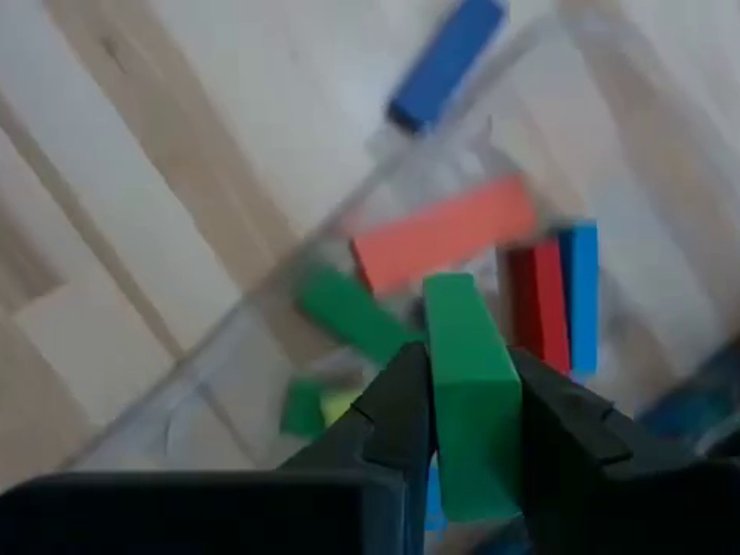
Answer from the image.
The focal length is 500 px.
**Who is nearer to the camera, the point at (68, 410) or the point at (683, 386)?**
the point at (68, 410)

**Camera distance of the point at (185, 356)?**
roughly 24 centimeters

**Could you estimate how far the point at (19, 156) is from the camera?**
roughly 23 centimeters

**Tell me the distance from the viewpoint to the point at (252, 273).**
roughly 25 centimeters

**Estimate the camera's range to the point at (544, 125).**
roughly 26 centimeters

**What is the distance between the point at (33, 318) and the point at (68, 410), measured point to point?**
roughly 4 centimeters

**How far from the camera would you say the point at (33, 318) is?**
roughly 24 centimeters

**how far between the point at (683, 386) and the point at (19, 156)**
roughly 36 centimeters

